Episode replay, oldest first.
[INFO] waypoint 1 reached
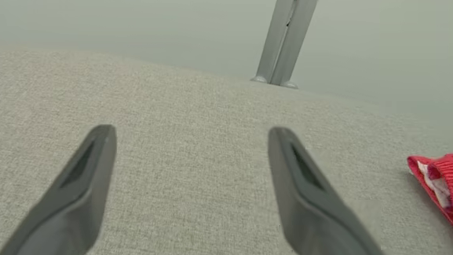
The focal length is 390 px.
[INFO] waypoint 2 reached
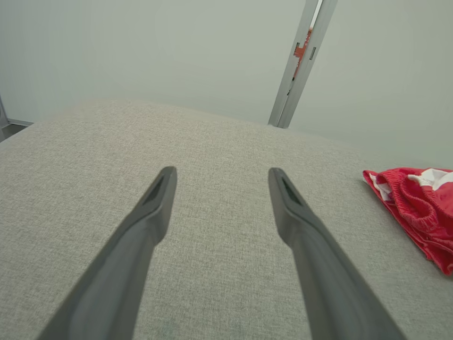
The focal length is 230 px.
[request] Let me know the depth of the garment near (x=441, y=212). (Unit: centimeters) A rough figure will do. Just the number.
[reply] 24
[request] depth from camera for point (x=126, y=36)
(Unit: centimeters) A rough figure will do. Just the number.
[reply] 65
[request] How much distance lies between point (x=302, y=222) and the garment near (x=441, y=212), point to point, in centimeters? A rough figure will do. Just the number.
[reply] 26
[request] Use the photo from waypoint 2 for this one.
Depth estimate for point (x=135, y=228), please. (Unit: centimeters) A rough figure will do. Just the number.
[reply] 7
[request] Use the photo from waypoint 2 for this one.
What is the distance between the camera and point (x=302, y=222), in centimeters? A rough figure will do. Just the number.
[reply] 8
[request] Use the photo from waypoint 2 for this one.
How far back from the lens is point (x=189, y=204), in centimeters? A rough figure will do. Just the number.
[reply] 24
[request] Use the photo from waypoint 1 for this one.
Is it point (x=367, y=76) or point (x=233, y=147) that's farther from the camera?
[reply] point (x=367, y=76)
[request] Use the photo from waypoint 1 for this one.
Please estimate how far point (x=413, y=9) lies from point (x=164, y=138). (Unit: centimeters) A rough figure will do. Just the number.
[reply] 64
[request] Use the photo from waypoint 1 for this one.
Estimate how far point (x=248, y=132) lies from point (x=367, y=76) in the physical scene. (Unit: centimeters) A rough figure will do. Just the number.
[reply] 55
